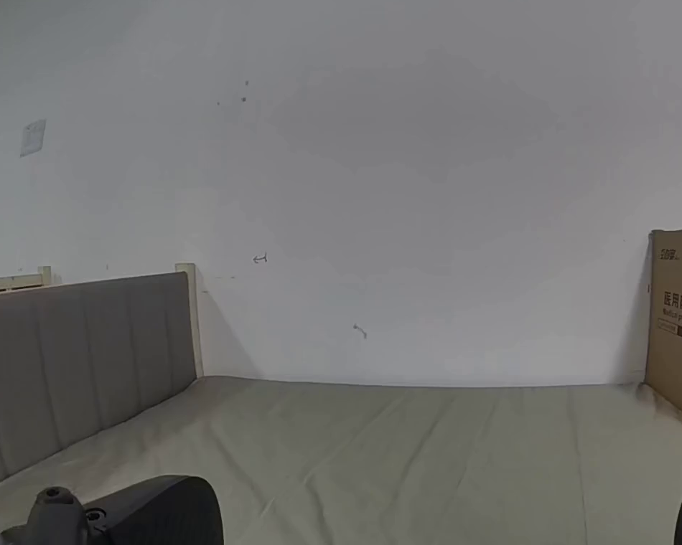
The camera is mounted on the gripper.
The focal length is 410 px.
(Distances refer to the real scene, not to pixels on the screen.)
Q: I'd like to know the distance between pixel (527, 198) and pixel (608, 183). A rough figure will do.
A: 271 millimetres.
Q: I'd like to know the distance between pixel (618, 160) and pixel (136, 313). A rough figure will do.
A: 1506 millimetres.
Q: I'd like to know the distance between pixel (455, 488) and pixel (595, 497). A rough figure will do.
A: 245 millimetres.
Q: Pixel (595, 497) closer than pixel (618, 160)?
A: Yes.
